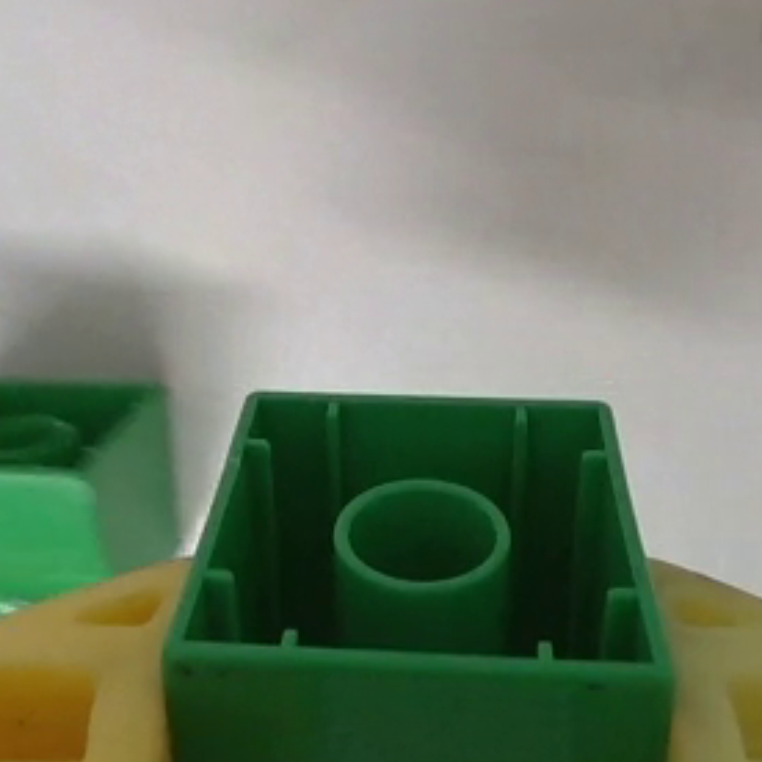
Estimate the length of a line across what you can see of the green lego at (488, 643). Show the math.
Actual size: about 3.2 cm
Edges: (167, 643), (663, 643)
Size in pixels = 663 - 167 = 496 px
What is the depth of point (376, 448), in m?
0.097
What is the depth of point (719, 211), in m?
0.147
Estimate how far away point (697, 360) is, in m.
0.151
